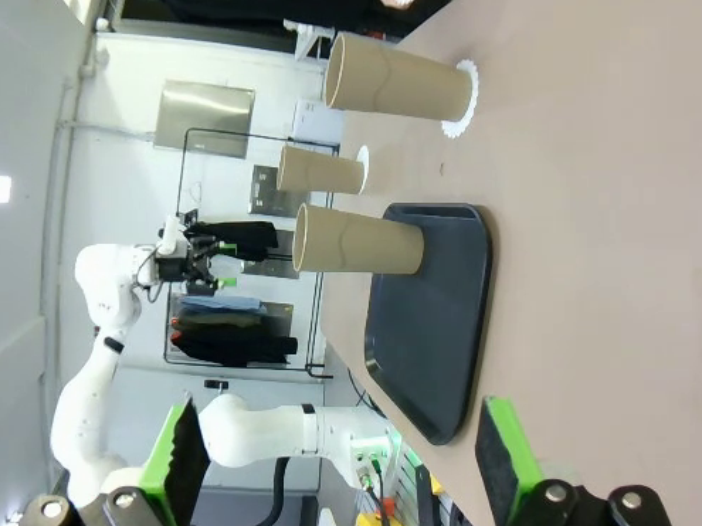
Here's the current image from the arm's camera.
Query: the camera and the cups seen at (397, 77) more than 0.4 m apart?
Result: yes
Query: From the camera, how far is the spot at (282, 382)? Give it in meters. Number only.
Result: 4.39
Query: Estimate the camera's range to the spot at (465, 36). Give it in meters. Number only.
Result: 0.58
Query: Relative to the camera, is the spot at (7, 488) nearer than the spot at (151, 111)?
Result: yes
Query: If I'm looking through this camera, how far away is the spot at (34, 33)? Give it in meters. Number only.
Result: 2.64
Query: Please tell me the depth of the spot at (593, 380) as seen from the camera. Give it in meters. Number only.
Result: 0.34
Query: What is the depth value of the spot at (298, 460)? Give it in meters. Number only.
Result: 4.45
